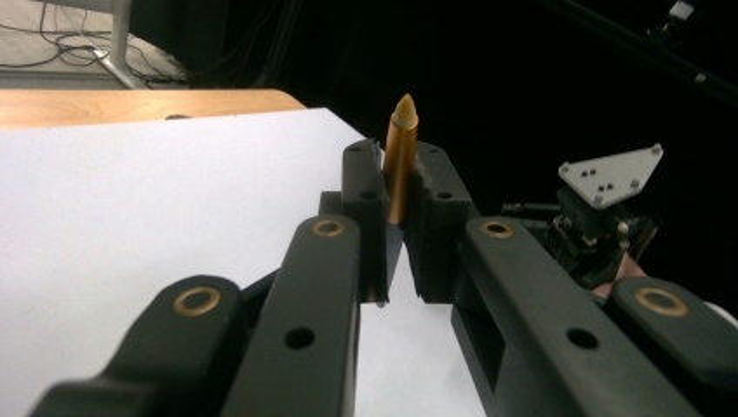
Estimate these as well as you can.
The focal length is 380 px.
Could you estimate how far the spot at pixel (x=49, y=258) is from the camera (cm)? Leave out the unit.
23.5
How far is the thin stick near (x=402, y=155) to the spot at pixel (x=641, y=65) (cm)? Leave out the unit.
125.3
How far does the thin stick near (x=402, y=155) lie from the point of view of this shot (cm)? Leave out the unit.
9.8
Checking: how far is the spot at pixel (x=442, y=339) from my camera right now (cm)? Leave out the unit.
33.2
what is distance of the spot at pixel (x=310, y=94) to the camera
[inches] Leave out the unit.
65.1
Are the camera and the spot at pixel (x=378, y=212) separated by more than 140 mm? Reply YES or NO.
NO
